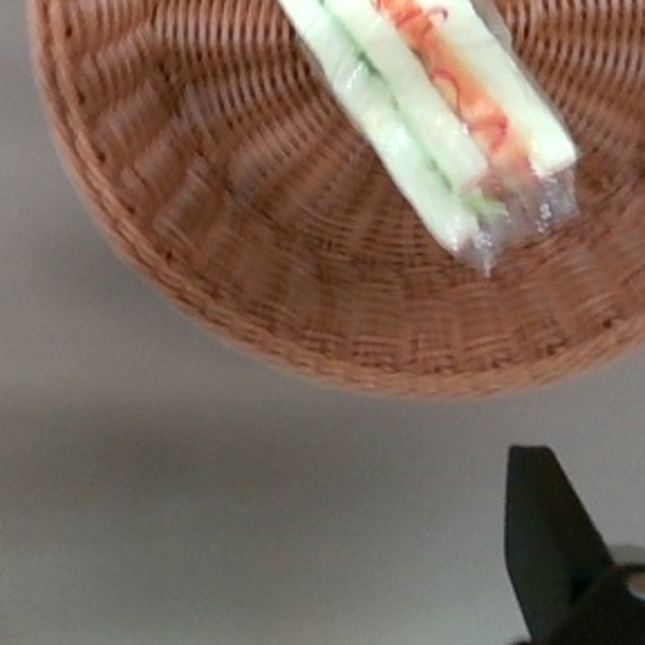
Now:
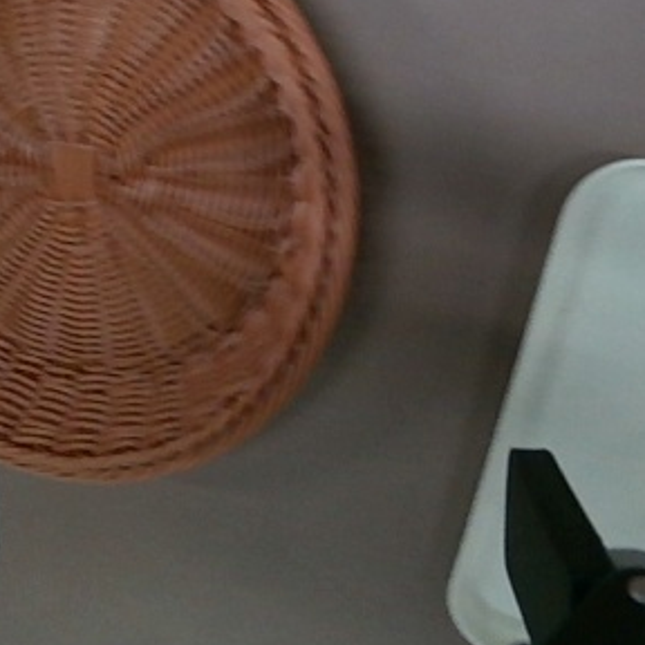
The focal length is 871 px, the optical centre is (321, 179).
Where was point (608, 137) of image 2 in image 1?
out of view
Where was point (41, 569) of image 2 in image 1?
[468, 514]
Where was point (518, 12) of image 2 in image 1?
out of view
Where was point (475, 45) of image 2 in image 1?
out of view
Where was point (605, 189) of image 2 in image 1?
out of view
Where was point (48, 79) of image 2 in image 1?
out of view
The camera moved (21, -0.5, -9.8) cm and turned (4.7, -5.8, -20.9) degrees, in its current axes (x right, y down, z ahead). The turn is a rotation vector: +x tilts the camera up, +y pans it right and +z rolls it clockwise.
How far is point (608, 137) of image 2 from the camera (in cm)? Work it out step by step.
Match in image 1: out of view, so can't triangulate
Depth ≈ 38.4 cm
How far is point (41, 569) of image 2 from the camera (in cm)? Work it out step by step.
Match in image 1: (468, 514)
Lens distortion: small
Corrected for the turn = (468, 514) rotated by (-4.7, 5.8, 20.9) degrees = (415, 652)
Shift in x = 415 - 41 = 374 px
Pixels from centre = 415 - 321 = 94 px
Depth = (focal length · move right - pixels from centre · move ahead) / shift = (871 · 21 - 94 · (-9.8)) / 374 = (18291 - (-921.2)) / 374 = 19212.2 / 374 = 51.4 cm
